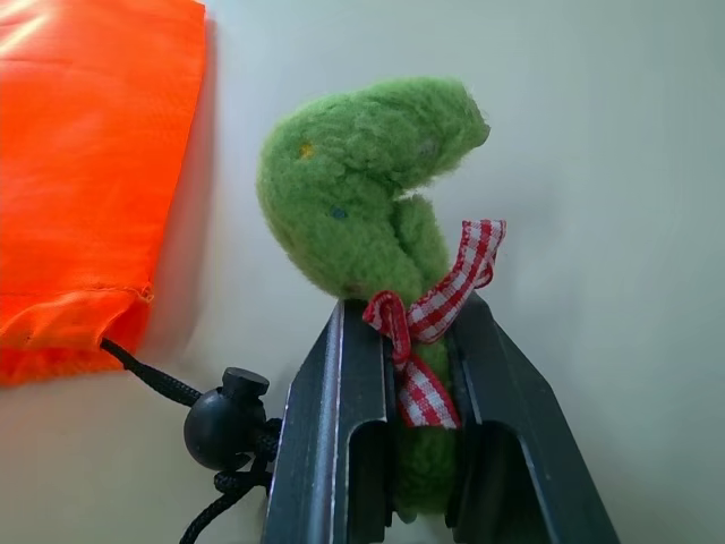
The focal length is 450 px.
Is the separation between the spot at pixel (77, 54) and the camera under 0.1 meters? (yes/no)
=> no
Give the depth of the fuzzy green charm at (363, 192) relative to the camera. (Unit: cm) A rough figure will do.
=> 8 centimeters
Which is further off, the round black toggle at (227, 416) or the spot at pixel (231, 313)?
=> the spot at pixel (231, 313)
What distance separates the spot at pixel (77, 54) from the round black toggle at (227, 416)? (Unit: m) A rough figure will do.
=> 0.19 meters
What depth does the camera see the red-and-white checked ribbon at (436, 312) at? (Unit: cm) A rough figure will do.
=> 7 centimeters
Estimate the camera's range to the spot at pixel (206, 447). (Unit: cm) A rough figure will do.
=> 9 centimeters
